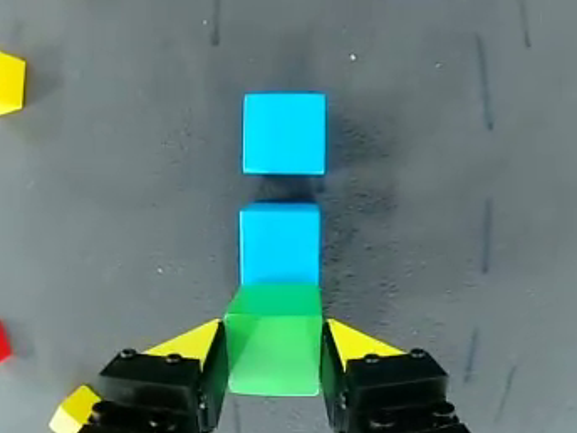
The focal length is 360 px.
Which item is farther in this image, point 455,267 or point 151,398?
point 455,267

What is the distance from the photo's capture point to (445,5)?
0.140m

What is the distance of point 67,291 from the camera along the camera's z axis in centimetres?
17.5

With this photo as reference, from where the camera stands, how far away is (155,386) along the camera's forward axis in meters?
0.068

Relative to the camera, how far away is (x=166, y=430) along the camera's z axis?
63 millimetres

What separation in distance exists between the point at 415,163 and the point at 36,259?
21.6cm

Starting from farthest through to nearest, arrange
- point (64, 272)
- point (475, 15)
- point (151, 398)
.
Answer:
point (64, 272) → point (475, 15) → point (151, 398)

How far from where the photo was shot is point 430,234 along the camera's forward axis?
15.7cm

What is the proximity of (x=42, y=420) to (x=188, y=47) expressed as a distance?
29.0 cm

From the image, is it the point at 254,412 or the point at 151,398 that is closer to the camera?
the point at 151,398

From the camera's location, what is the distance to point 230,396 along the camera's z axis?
0.575 feet

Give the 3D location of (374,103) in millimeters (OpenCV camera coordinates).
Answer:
(39, -50, 150)

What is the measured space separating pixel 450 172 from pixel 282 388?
4.63 inches

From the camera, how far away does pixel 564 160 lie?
145 millimetres

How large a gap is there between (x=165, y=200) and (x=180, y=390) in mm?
110

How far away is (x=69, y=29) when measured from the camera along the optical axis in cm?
15.4

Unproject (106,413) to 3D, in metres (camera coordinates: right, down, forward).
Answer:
(-0.041, 0.046, 0.064)

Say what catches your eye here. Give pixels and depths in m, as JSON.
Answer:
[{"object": "held green cube", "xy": [275, 339], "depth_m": 0.098}]
